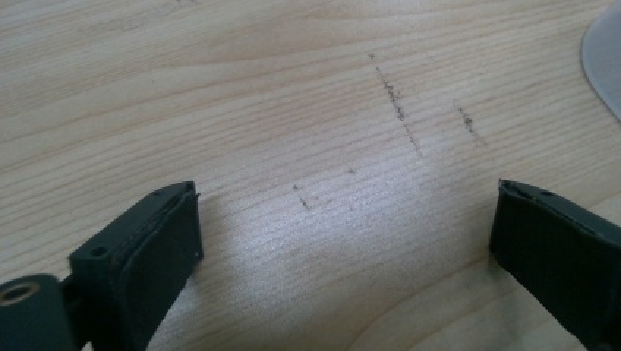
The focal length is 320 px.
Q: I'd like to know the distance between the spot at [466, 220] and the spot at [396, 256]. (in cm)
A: 2.5
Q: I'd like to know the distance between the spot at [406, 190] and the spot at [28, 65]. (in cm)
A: 14.6
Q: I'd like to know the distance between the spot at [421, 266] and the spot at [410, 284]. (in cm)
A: 0.6
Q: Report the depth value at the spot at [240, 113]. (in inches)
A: 4.4
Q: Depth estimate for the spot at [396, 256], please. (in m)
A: 0.096
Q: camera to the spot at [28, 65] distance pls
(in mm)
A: 118
